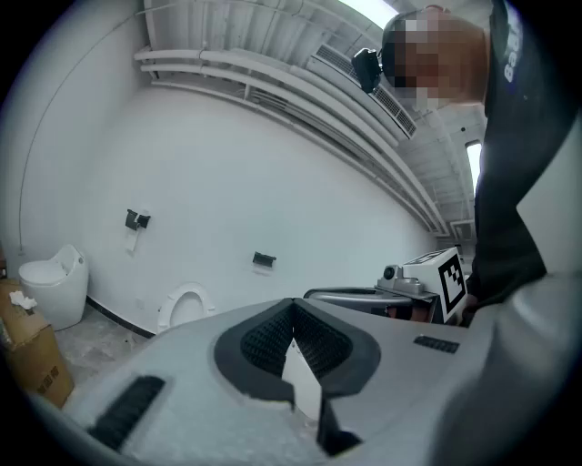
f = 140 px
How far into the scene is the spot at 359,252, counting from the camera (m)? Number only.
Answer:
1.604
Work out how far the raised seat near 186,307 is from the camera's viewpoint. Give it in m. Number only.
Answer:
0.660
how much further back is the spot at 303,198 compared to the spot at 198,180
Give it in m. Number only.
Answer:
0.356
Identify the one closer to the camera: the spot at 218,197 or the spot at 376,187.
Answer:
spot at 218,197
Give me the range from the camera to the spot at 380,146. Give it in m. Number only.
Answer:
1.250
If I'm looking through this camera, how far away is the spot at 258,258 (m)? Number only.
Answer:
1.121
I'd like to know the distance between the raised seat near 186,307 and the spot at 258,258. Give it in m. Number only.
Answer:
0.637
